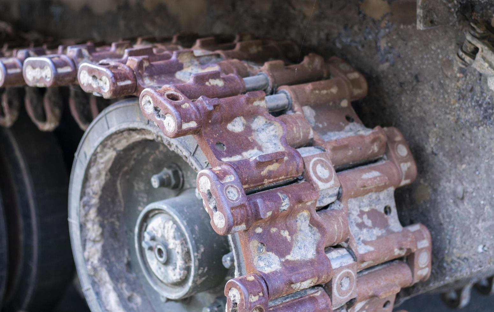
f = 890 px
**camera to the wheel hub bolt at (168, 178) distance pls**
About 163 cm.

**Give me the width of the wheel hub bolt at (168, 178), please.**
About 4 cm.

